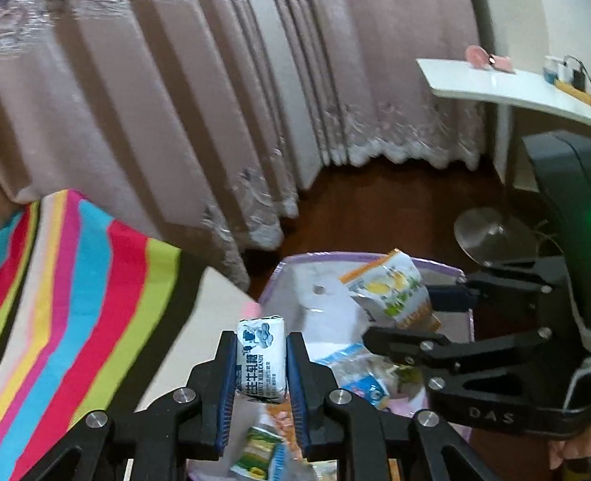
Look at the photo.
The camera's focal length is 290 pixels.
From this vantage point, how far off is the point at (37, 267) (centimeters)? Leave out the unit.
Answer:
37.2
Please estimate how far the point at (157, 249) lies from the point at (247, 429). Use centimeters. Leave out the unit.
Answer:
26.4
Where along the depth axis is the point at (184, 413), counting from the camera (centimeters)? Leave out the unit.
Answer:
7.0
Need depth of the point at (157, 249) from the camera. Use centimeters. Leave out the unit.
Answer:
36.4
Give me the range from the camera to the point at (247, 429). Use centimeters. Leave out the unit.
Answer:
30.2
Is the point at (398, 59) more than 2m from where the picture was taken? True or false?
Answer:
false
